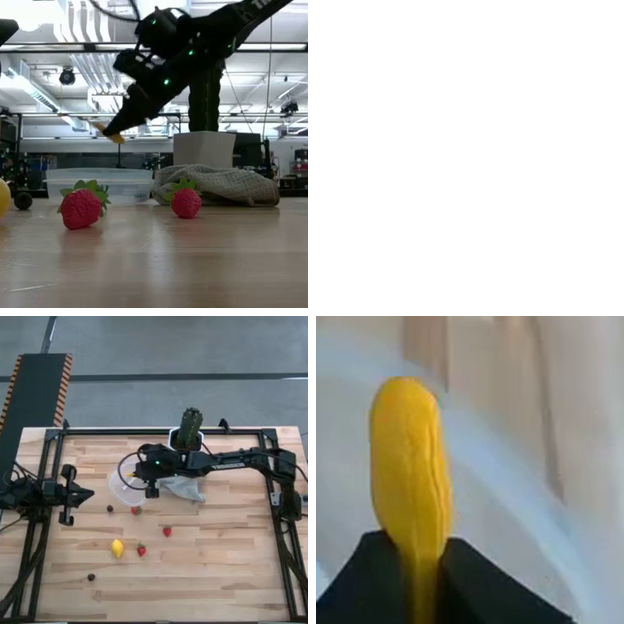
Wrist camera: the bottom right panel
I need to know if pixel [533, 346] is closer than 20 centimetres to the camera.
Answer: No
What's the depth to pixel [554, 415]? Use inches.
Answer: 12 inches
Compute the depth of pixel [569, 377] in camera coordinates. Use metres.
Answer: 0.32 metres
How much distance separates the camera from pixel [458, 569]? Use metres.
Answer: 0.09 metres
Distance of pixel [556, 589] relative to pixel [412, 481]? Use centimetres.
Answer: 17 centimetres
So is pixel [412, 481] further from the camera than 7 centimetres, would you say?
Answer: Yes
